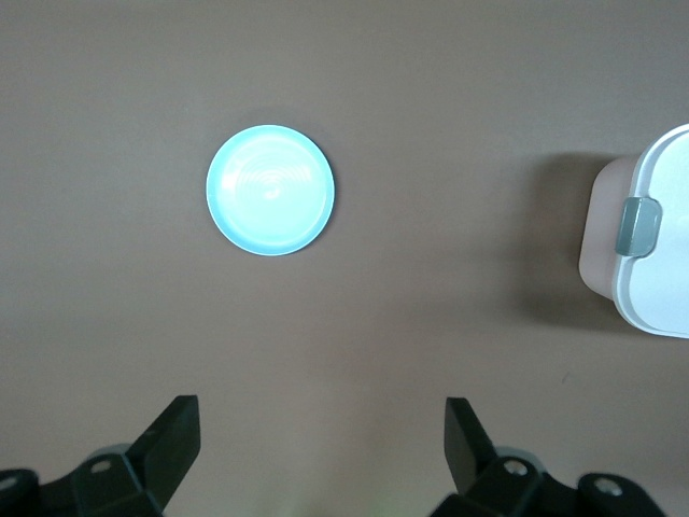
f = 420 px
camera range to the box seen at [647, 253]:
45.8 cm.
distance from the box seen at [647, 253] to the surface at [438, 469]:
44.5 cm.
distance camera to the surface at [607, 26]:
57.0 cm.
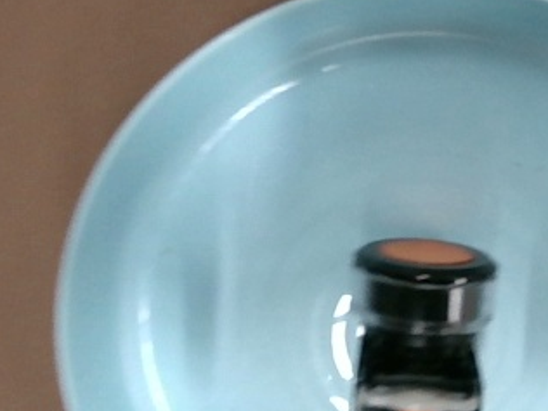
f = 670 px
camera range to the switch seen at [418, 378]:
14.7 cm.
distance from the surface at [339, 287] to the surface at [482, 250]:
3.8 cm.
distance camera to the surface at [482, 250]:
16.6 cm.
